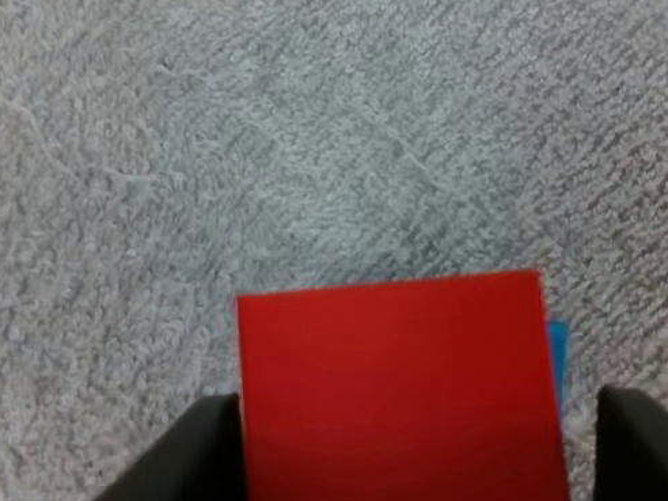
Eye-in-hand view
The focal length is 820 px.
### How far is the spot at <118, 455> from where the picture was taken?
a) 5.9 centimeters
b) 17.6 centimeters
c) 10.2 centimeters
b

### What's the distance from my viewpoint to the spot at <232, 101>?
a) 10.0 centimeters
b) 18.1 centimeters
b

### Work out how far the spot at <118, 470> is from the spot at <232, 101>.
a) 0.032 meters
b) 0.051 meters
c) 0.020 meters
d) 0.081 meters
d

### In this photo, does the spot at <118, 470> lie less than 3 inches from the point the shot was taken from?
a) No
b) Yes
a

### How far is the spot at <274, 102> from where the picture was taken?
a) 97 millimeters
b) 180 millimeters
b

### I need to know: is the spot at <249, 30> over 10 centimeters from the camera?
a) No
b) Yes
b

